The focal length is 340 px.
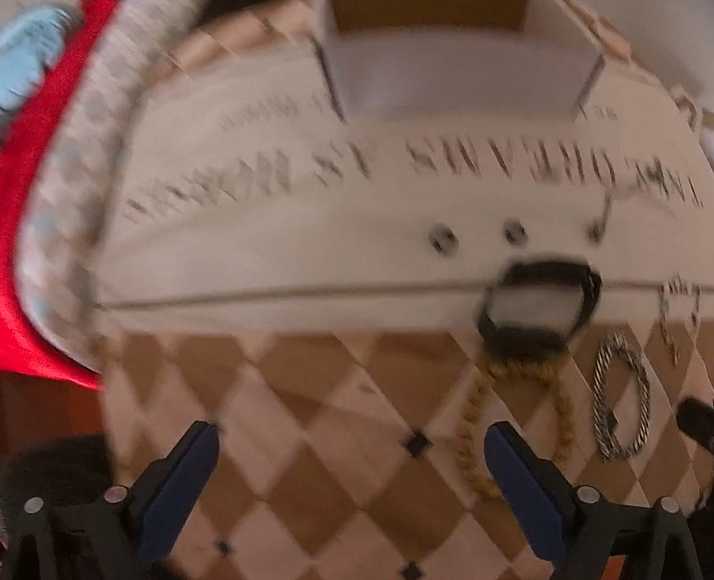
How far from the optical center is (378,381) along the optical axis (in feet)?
0.655

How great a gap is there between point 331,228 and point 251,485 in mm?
189

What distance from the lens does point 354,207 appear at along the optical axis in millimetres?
233

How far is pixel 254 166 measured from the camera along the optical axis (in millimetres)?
259

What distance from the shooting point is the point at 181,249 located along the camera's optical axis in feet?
0.818

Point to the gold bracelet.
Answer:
[517, 409]

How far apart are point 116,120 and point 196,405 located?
1.232 ft

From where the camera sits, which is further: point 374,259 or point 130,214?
point 130,214

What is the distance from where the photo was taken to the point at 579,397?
0.176 metres

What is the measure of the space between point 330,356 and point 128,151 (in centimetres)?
34.0

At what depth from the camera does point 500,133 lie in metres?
0.231

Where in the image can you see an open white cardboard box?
(456,66)

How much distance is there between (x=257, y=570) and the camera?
0.573ft

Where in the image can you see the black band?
(538,300)

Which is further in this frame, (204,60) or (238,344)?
(204,60)

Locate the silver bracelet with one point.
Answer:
[620, 393]

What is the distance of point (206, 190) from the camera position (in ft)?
0.858

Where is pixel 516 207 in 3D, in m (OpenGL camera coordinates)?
(0.113, 0.061, -0.215)

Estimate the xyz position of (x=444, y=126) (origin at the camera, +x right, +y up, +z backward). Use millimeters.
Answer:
(70, 132, -240)

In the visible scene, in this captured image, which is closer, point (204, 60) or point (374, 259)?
point (374, 259)

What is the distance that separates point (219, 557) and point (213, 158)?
339 mm
